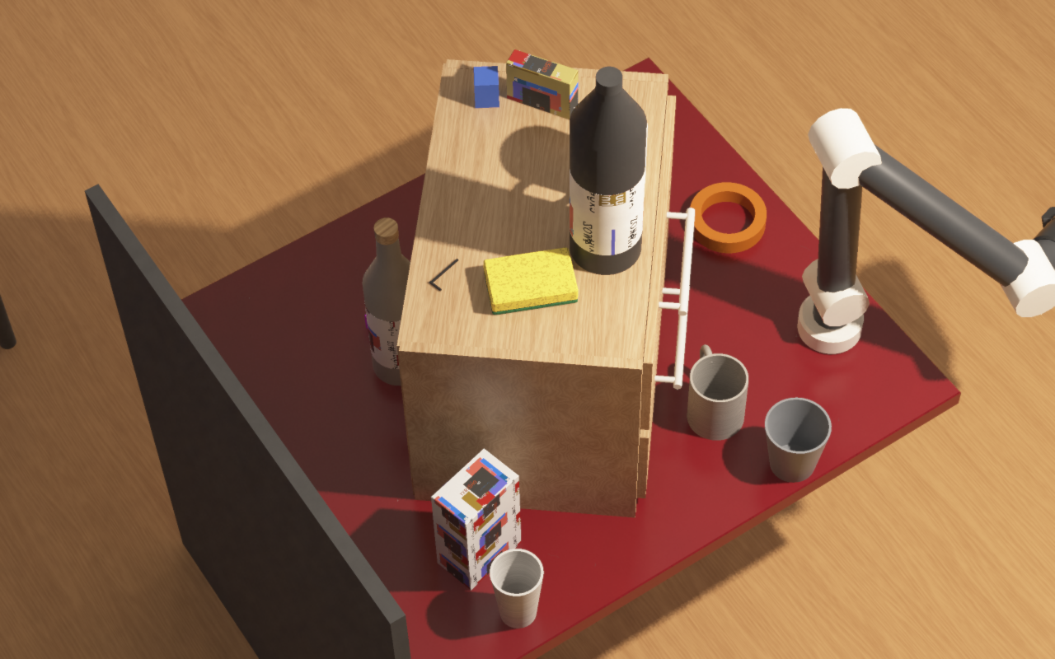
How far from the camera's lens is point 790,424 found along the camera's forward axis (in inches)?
117.82

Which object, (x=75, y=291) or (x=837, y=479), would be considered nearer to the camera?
(x=837, y=479)

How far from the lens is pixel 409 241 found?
10.593 feet

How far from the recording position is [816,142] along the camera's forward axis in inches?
110.30

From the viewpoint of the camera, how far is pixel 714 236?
319.6 centimetres

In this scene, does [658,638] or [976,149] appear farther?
[976,149]

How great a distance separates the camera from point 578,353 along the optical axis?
106.27 inches

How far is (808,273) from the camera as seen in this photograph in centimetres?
305.3

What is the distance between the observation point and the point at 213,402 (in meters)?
2.84

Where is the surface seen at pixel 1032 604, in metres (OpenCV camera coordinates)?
(0.787, 0.428, 3.574)

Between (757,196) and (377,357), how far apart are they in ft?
1.96

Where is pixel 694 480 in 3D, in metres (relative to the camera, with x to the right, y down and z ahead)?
(0.218, 0.198, 2.997)

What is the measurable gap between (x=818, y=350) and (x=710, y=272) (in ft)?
0.64

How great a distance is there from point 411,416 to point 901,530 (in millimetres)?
1132

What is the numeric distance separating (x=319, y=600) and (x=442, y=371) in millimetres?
352

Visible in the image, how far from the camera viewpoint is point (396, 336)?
2994mm

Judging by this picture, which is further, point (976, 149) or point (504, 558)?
point (976, 149)

